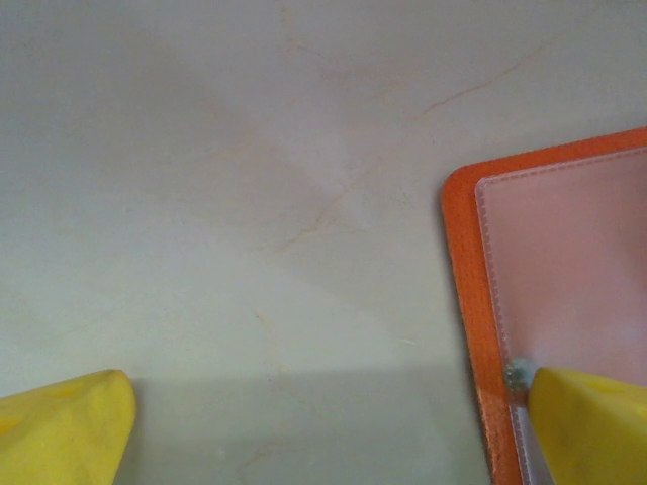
### By how much does the camera's distance to the spot at <37, 279> exceed its distance to the spot at <43, 466>? Round it.
3 cm

### Now determine: the spot at <27, 417> or the open orange card holder located at <566, 293>, which is farther from the camera?
The open orange card holder located at <566, 293>

### The open orange card holder located at <566, 293> and the spot at <558, 67>: distance? Round it.
6 cm

### Say the depth of the spot at <429, 333>. Round it.
10 cm

### What's the distance from my viewpoint to the spot at <285, 61>? Round it.
10 cm

### Taking 5.3 cm as the threshold, is the spot at <558, 67> beyond it from the camera?
Yes

### If I drew a straight line from the spot at <27, 417> to the spot at <535, 63>, how long would it be? Round it.
13 cm

### How much distance separates the camera from the spot at <535, 63>? Round it.
10 cm

